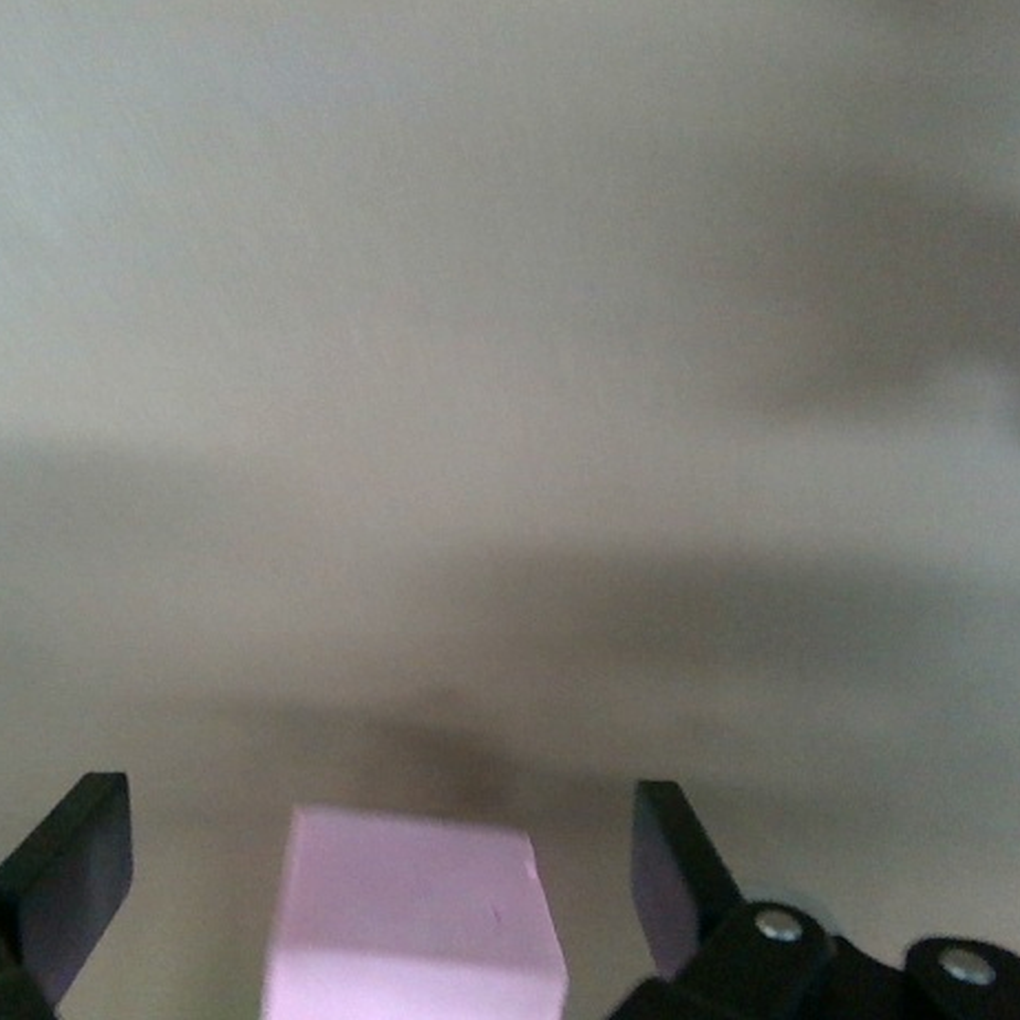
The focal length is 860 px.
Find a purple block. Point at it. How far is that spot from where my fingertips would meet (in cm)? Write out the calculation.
Where the fingertips would meet: pixel (383, 823), depth ≈ 16.4 cm
Purple block: pixel (413, 919), depth ≈ 16.4 cm
Forward = object depth - fingertip depth = 16.4 - 16.4 = 0.0 cm
Right of the fingertips ≈ 0.6 cm
Down from the fingertips ≈ 1.9 cm
Straight-line distance = √(forward² + right² + down²) = √(0.0² + 0.6² + 1.9²) = 2.0 cm
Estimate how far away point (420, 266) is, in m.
0.21
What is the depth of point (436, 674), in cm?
22.5
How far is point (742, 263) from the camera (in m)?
0.21
